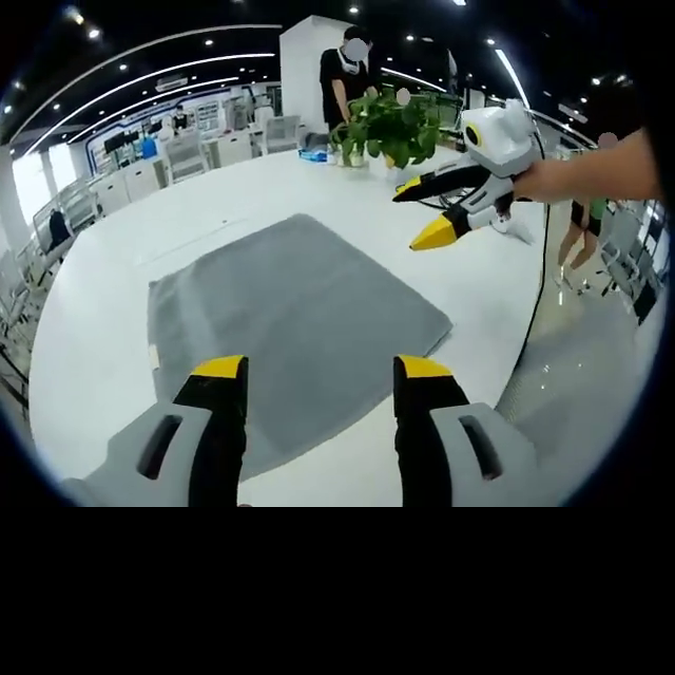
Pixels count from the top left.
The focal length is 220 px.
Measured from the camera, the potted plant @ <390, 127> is 0.562 m away.
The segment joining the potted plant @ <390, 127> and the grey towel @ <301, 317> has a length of 0.582 m.
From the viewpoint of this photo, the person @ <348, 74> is 1.217 m away.
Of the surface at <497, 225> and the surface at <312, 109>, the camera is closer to the surface at <497, 225>.
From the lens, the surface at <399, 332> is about 0.259 m away.
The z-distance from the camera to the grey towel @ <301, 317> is 0.277 m.
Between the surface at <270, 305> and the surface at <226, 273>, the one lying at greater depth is the surface at <226, 273>.
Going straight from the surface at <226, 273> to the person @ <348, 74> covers 1.643 m.
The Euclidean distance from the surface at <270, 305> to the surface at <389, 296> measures 0.165 m.
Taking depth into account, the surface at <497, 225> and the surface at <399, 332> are 0.435 m apart.
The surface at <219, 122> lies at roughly 2.911 m from the camera.
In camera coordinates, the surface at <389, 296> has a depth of 0.305 m.
